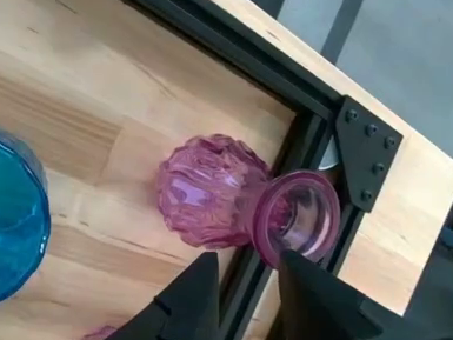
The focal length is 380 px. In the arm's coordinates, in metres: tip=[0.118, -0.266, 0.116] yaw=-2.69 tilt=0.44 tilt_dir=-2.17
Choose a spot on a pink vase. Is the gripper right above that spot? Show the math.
Pink vase: at (231, 207)
Going straight down, the gripper lands at: (178, 220)
Offset right in the picture ≈ 0.019 m
Offset up in the picture ≈ 0.007 m
Picture right, in the arm's axes = (cos(yaw), sin(yaw)) = (cos(-2.69), sin(-2.69)) = (-0.900, -0.436)
Picture up, in the arm's axes = (-sin(yaw), cos(yaw)) = (0.436, -0.900)
Move = offset right × picture right + offset up × picture up = 0.019 × (-0.900, -0.436) + 0.007 × (0.436, -0.900) = (-0.014, -0.015) m
New position = tip + move = (0.118, -0.266) + (-0.014, -0.015) = (0.104, -0.281) m
Length of the move = √((-0.014)² + (-0.015)²) = 0.021 m
Lined up (within 0.02 m)? 0.021 ≥ 0.02, so no
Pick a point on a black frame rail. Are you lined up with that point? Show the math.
Black frame rail: at (332, 117)
Going straight down, the gripper lands at: (178, 220)
Offset right in the picture ≈ 0.114 m
Offset up in the picture ≈ 0.052 m
Picture right, in the arm's axes = (cos(yaw), sin(yaw)) = (cos(-2.69), sin(-2.69)) = (-0.900, -0.436)
Picture up, in the arm's axes = (-sin(yaw), cos(yaw)) = (0.436, -0.900)
Move = offset right × picture right + offset up × picture up = 0.114 × (-0.900, -0.436) + 0.052 × (0.436, -0.900) = (-0.080, -0.097) m
New position = tip + move = (0.118, -0.266) + (-0.080, -0.097) = (0.038, -0.363) m
Length of the move = √((-0.080)² + (-0.097)²) = 0.126 m
Lined up (within 0.02 m)? 0.126 ≥ 0.02, so no
